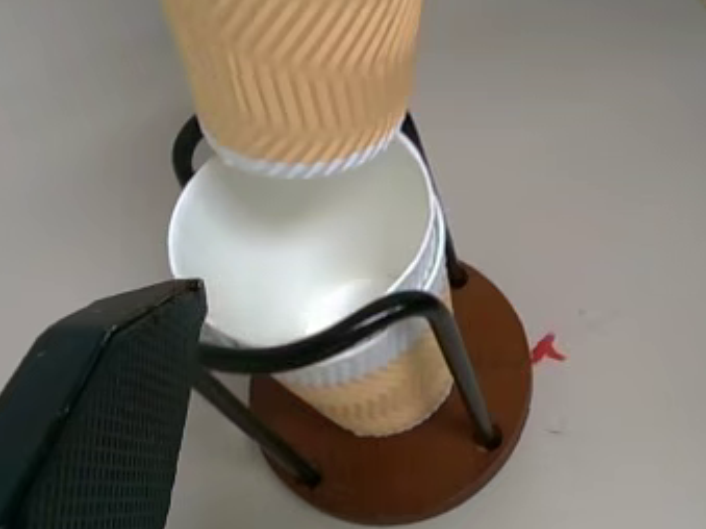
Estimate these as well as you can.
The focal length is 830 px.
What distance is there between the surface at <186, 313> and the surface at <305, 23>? roughly 78 millimeters
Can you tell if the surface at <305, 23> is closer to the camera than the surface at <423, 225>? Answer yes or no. Yes.
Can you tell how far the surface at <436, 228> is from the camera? The camera is 203 millimeters from the surface at <436, 228>.
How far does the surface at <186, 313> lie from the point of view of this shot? Roughly 99 millimeters from the viewpoint.
